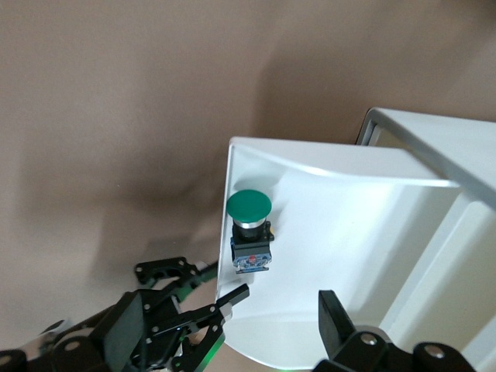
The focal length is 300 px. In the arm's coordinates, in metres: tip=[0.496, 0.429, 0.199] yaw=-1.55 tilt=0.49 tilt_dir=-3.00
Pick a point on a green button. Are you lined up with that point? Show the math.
Green button: pixel (249, 205)
Going straight down, the gripper lands at: (226, 180)
Error right in the picture: about 0.018 m
Error up in the picture: about -0.015 m
Picture right, in the arm's axes = (cos(yaw), sin(yaw)) = (cos(-1.55), sin(-1.55)) = (0.021, -1.000)
Picture up, in the arm's axes = (-sin(yaw), cos(yaw)) = (1.000, 0.021)
Move = error right * picture right + error up * picture up = 0.018 * (0.021, -1.000) + (-0.015) * (1.000, 0.021) = (-0.015, -0.018) m
Target = tip + move = (0.496, 0.429) + (-0.015, -0.018) = (0.481, 0.411) m
Length of the move = sqrt((-0.015)^2 + (-0.018)^2) = 0.023 m
Lined up (within 0.02 m)? 0.023 >= 0.02, so no
